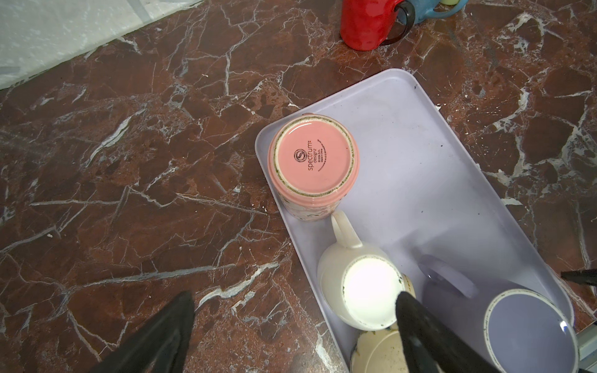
After giving the photo a quarter turn to the right, is the gripper above or below the white mug at (x=361, y=291)?
above

Measuring distance in pixels from the image's bottom edge, which of the white mug at (x=361, y=291) or the pink mug at (x=312, y=158) is closer?
the white mug

